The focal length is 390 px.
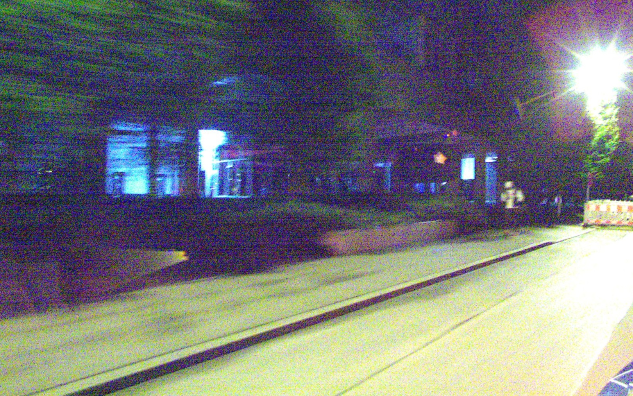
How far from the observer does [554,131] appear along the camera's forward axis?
21.6 m

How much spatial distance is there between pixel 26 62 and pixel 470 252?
9.01 m

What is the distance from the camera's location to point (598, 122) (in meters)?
22.0

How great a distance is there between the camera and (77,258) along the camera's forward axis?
6028 mm

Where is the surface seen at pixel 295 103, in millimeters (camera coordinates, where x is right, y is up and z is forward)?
(-491, 2169, 9146)

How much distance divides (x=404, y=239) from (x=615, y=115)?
75.1 ft

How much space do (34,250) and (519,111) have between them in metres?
24.2

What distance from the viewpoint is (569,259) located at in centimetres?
914

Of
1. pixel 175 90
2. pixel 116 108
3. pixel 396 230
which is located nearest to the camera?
pixel 116 108

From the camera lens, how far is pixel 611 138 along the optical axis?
25.8 m

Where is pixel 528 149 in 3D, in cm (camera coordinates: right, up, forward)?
(1243, 274, 2289)

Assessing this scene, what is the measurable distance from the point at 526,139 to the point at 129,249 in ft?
74.8

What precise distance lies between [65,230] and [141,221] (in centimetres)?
105

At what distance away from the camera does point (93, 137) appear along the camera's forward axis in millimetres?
5538

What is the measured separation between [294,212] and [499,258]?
4791mm

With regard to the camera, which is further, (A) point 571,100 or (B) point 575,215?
(B) point 575,215

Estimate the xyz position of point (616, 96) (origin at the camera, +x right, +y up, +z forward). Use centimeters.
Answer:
(1907, 625, 2484)

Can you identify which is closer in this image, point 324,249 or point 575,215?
point 324,249

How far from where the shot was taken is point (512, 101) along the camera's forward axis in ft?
76.1

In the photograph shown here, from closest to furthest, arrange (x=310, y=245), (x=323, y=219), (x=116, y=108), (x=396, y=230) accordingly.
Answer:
(x=116, y=108) < (x=310, y=245) < (x=323, y=219) < (x=396, y=230)

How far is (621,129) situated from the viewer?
28.3m

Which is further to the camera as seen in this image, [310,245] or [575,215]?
[575,215]

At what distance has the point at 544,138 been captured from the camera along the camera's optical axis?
22.0 meters
